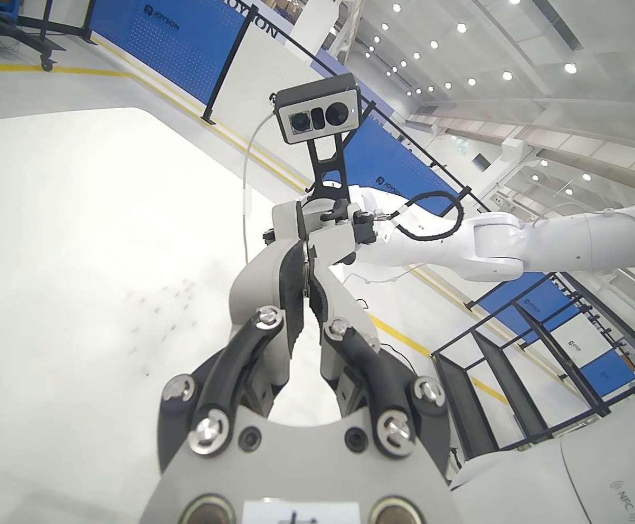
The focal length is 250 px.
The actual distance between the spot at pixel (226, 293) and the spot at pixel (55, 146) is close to 0.3 metres.
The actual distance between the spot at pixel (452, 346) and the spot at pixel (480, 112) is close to 5.9 metres.
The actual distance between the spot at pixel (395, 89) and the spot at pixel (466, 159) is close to 2.6 metres.
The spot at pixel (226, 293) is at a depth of 0.3 metres.
